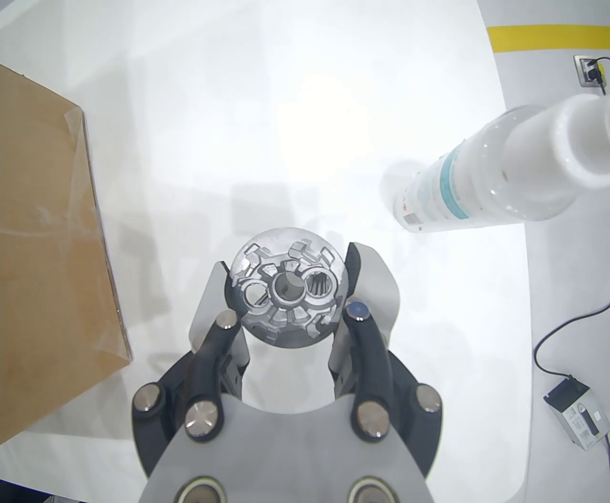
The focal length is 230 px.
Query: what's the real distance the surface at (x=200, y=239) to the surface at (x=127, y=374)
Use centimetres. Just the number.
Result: 14.6
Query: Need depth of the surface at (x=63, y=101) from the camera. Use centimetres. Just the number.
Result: 17.4
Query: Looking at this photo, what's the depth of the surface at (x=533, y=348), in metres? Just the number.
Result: 0.165
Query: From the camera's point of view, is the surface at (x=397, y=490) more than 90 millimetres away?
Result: no
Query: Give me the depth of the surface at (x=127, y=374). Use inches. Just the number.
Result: 8.5
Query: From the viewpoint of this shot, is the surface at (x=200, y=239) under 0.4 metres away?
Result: yes
